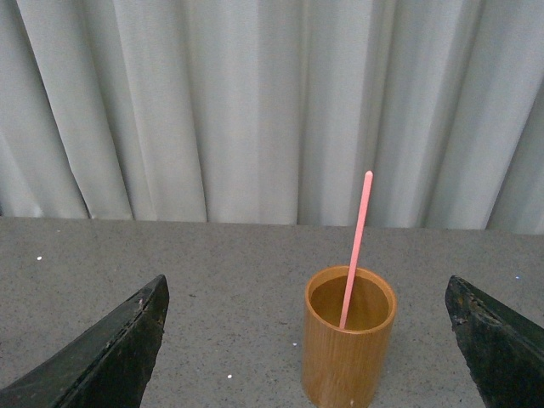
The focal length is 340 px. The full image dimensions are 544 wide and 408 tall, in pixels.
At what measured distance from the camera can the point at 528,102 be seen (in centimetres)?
50.0

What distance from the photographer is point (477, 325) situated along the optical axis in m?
0.09

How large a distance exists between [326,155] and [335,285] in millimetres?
304

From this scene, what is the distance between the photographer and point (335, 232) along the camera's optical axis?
1.999 feet

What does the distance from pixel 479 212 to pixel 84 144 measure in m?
0.69

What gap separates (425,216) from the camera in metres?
0.67

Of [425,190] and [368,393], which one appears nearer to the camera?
[368,393]

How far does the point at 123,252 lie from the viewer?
0.56 m

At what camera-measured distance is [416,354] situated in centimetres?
39.7

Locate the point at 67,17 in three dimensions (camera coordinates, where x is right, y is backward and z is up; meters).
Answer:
(-0.283, -0.463, 0.264)

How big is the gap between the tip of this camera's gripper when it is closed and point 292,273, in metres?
0.42

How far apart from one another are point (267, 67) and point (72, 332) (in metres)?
0.44

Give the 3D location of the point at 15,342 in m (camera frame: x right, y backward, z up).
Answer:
(-0.315, -0.412, -0.166)

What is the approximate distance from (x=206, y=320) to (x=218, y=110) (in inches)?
12.58

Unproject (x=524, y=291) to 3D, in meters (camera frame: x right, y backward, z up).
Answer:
(0.363, -0.482, -0.121)

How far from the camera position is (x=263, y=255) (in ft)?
1.81

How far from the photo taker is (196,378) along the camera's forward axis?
1.215 feet

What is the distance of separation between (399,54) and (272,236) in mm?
355

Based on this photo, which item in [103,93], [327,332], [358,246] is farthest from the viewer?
[103,93]

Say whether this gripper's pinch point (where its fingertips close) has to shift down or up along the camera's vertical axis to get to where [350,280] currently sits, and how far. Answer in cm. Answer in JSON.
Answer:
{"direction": "down", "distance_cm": 4.5}

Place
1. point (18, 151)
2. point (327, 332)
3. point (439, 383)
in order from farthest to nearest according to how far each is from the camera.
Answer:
1. point (18, 151)
2. point (439, 383)
3. point (327, 332)

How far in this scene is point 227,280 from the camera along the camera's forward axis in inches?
19.72

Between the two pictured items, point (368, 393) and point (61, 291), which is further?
point (61, 291)

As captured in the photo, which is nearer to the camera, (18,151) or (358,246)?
(358,246)

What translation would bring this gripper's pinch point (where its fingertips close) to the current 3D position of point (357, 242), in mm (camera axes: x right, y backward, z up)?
(69, -207, -9)

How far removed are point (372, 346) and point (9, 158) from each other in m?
0.66

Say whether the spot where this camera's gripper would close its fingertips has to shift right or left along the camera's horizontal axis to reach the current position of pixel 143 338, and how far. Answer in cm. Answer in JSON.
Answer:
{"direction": "left", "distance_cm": 4.0}
